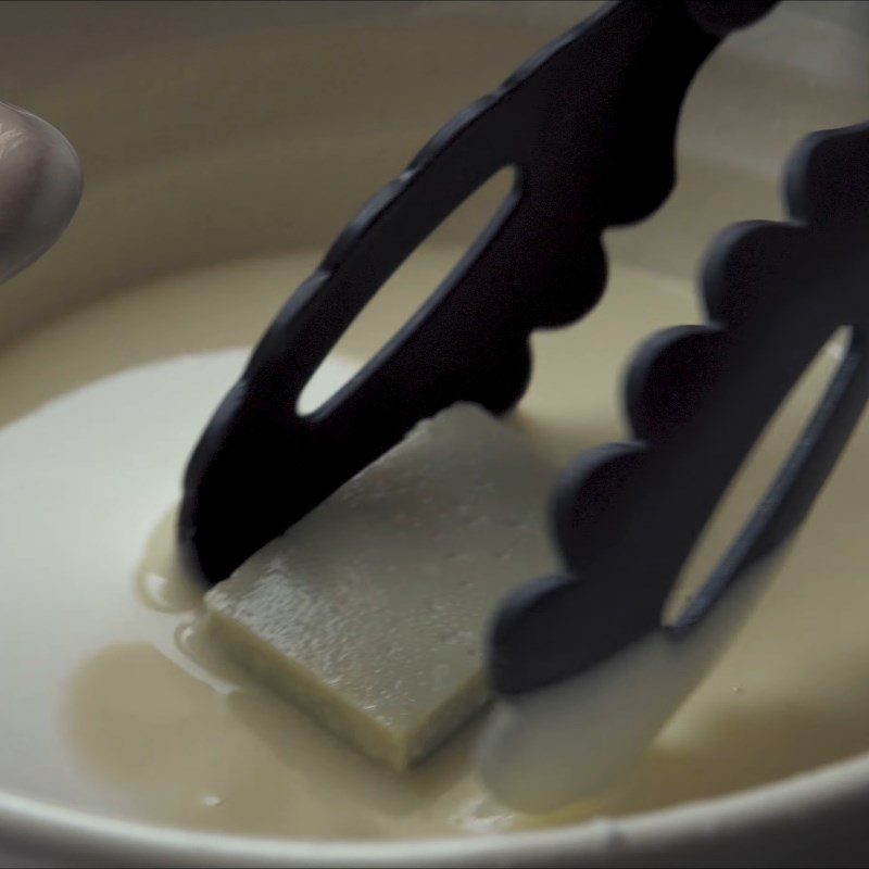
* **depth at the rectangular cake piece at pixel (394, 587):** 30.6cm.
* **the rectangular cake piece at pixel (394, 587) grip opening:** 3.2cm.
